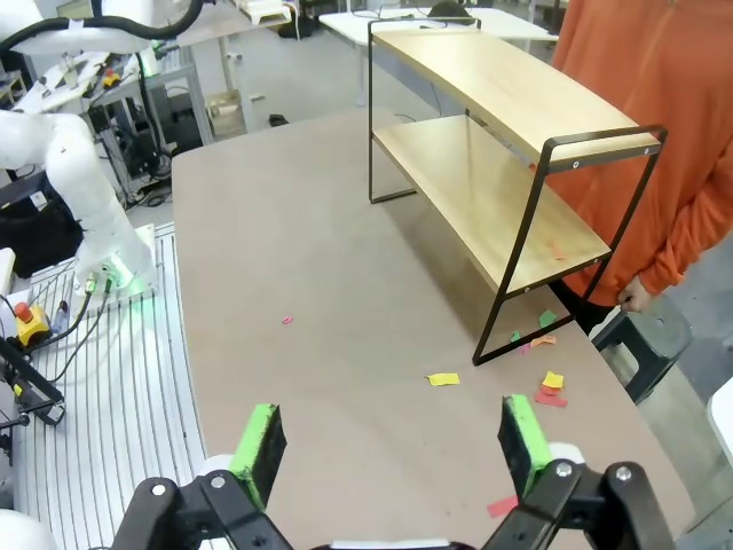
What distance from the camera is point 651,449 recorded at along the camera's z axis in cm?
47.1

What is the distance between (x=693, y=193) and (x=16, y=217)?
2627 millimetres

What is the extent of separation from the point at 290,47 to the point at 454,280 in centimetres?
419.5

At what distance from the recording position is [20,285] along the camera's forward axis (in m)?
1.809

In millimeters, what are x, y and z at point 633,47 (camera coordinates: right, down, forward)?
(421, -369, 469)

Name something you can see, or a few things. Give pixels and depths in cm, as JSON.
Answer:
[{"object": "shelf", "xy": [504, 93], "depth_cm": 40.6}]

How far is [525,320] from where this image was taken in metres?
0.634

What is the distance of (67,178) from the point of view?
608 mm

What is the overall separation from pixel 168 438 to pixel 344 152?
717mm

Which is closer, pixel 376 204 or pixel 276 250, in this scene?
pixel 276 250

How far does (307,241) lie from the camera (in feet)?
2.459

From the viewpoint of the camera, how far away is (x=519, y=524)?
0.251 feet

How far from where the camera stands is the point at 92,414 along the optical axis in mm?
660

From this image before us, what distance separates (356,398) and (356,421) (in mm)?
34

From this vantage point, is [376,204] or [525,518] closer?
[525,518]

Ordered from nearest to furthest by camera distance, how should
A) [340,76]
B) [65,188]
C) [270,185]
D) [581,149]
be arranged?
[581,149] < [65,188] < [270,185] < [340,76]

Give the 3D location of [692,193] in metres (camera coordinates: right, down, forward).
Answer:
(0.537, -0.149, 0.512)

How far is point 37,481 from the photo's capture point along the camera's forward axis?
0.555 metres
